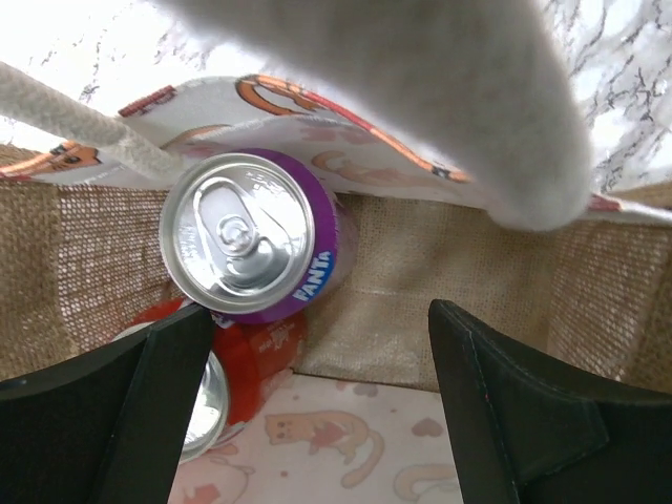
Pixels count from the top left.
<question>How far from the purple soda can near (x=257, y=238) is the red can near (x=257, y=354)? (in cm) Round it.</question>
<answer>6</answer>
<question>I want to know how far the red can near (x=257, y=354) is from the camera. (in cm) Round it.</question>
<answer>17</answer>
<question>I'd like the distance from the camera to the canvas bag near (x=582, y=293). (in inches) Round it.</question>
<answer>6</answer>
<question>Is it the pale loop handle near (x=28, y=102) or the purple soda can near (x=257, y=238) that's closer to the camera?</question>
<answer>pale loop handle</answer>
